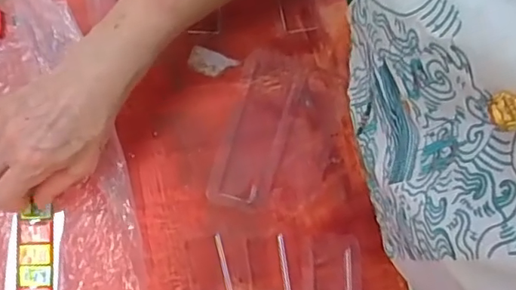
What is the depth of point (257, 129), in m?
0.45
